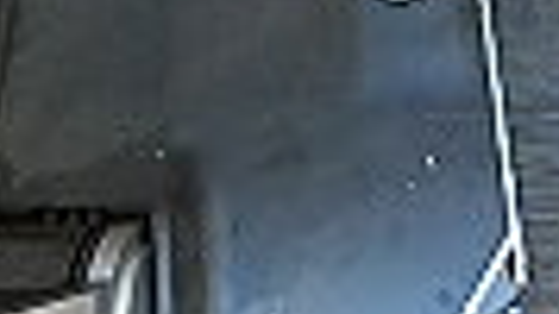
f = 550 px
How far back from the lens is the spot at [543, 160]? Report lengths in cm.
About 66.8 centimetres
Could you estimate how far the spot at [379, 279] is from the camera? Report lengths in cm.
About 39.0 centimetres
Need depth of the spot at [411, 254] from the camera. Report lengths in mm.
About 391 millimetres
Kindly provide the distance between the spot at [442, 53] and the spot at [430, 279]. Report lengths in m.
About 0.153 metres
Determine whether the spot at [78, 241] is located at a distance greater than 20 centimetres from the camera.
Yes
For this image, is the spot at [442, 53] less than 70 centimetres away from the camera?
Yes
